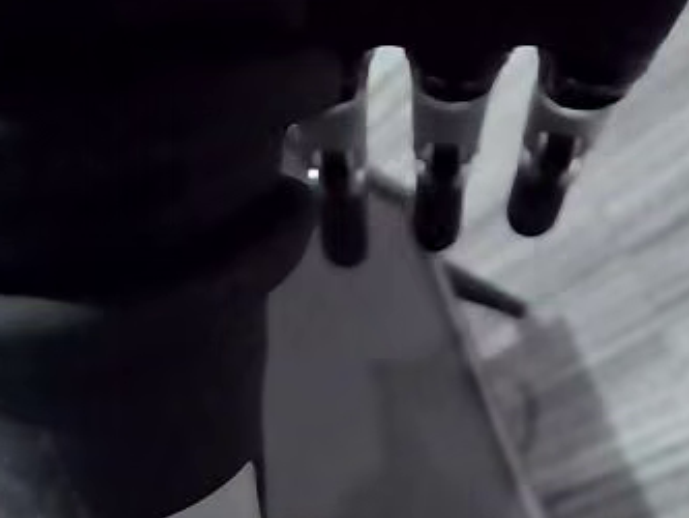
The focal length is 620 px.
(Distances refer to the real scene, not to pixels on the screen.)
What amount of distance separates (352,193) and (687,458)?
1.846 ft

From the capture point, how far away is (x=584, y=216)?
2.238 feet

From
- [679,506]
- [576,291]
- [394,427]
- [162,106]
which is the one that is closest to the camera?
[162,106]

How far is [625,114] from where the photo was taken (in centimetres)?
67.0

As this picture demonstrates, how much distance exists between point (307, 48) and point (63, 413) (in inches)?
1.41

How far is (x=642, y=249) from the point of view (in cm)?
62.6

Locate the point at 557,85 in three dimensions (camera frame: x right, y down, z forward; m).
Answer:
(0.039, -0.032, 0.116)

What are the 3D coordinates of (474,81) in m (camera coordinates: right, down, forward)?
(0.022, -0.030, 0.109)

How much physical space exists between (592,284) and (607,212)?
0.263 ft

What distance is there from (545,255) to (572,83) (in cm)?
63.0

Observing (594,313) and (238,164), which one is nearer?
(238,164)

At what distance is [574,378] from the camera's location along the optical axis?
656 millimetres

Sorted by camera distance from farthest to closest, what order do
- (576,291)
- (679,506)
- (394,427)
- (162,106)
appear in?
(576,291) → (679,506) → (394,427) → (162,106)

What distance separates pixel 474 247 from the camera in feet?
2.591

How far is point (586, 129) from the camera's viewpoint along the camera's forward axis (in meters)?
0.145

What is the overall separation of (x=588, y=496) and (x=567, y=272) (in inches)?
9.79

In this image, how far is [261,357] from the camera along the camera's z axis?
71mm

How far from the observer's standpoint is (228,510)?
72mm

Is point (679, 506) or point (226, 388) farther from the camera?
point (679, 506)

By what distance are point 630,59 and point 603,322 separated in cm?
60.2

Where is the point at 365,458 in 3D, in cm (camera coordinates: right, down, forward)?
(1.1, 11.7, 36.3)

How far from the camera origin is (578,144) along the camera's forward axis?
6.06 inches

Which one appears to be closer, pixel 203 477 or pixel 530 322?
pixel 203 477
